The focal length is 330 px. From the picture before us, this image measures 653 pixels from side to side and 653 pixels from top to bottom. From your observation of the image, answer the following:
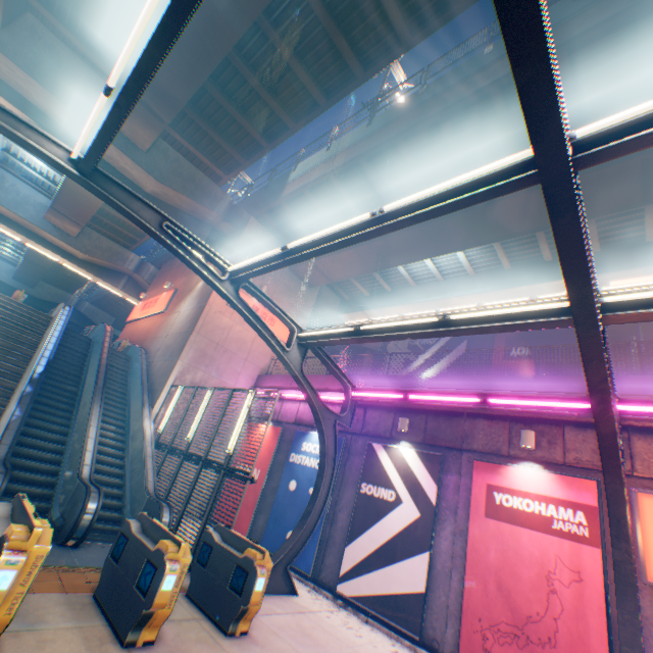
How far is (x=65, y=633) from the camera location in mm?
4664

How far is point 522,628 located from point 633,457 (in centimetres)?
433

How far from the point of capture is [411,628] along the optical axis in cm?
800

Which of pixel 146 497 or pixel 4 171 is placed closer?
pixel 146 497

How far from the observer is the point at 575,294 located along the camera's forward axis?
4.46 m

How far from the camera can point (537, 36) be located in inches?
108

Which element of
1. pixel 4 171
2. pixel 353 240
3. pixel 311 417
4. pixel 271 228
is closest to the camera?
pixel 353 240

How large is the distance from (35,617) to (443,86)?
688 inches

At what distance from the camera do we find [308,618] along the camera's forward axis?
772 centimetres

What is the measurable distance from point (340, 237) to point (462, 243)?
34.2 ft

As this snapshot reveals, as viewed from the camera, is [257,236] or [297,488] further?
[257,236]

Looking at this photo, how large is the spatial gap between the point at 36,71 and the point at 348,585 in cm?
2079

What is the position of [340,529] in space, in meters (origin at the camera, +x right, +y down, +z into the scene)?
(0.44, 6.54, 10.55)

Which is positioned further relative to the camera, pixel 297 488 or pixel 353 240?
pixel 297 488

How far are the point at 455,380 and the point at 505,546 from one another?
4535 mm

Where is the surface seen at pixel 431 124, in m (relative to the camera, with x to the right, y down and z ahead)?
(3.96, -7.64, 12.38)

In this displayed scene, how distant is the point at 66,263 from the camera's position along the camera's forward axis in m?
25.6

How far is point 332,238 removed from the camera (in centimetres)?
637

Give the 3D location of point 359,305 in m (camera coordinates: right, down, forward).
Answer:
(2.31, -1.46, 22.77)

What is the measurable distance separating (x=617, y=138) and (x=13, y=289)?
53.5 m

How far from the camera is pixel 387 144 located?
13102mm

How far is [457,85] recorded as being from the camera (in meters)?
11.7

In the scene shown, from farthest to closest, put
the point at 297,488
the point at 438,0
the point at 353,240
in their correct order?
1. the point at 297,488
2. the point at 438,0
3. the point at 353,240
